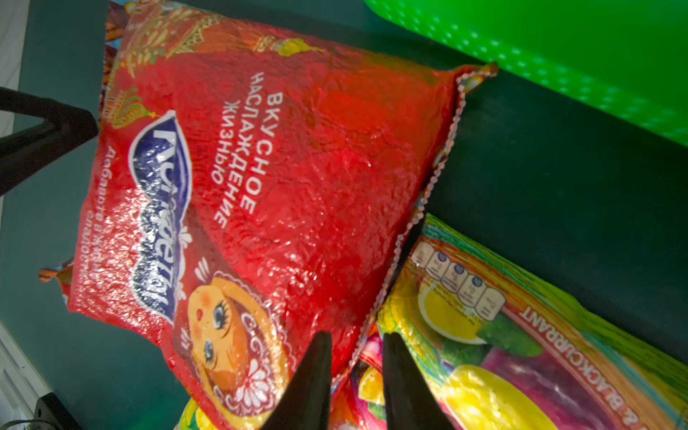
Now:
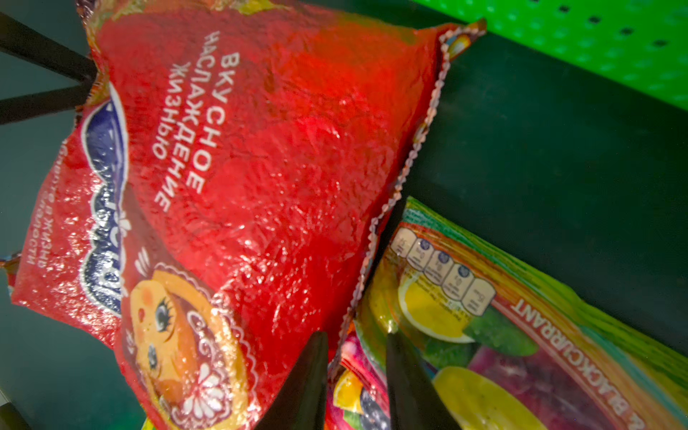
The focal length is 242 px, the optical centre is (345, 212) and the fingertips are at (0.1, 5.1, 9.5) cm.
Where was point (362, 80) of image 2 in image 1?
[390, 116]
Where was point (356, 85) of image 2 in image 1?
[385, 121]
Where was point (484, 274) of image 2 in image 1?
[495, 284]
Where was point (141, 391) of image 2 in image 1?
[191, 382]
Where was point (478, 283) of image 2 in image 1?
[489, 292]
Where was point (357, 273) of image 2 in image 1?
[381, 281]
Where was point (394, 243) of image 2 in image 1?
[414, 255]
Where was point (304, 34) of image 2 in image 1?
[338, 75]
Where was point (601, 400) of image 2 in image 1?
[599, 396]
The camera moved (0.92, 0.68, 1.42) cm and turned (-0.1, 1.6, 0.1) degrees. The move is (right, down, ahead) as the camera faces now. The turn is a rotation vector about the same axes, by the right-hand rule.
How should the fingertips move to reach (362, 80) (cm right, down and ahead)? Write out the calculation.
Match in image 1: (390, 116)
Lens distortion: small
Without the rotation = (390, 116) rotated by (0.1, -1.6, -0.1) degrees = (383, 116)
Shift in y = 116 - 80 = 36 px
Pixels from centre = 116 - 212 = -96 px
Depth = (focal length × move down - pixels from centre × move ahead) / shift = (242 × 0.68 - (-96) × 1.42) / 36 = (164.56 - (-136.32)) / 36 = 300.88 / 36 = 8.4 cm
Right of the camera ≈ 0.6 cm
Down from the camera ≈ -4.3 cm
From the fingertips = (right, down, depth) - fingertips = (0.6, -4.3, 8.4) - (0.1, 5.1, 9.5) = (0.5, -9.4, -1.1) cm
Is that point where the fingertips would close? no
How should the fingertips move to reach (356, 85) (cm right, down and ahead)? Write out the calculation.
Match in image 1: (385, 121)
Lens distortion: small
Without the rotation = (385, 121) rotated by (0.1, -1.6, -0.1) degrees = (378, 121)
Shift in y = 121 - 85 = 36 px
Pixels from centre = 121 - 212 = -91 px
Depth = (focal length × move down - pixels from centre × move ahead) / shift = (242 × 0.68 - (-91) × 1.42) / 36 = (164.56 - (-129.22)) / 36 = 293.78 / 36 = 8.2 cm
Right of the camera ≈ 0.4 cm
Down from the camera ≈ -4.0 cm
From the fingertips = (right, down, depth) - fingertips = (0.4, -4.0, 8.2) - (0.1, 5.1, 9.5) = (0.3, -9.1, -1.3) cm
Is that point where the fingertips would close? no
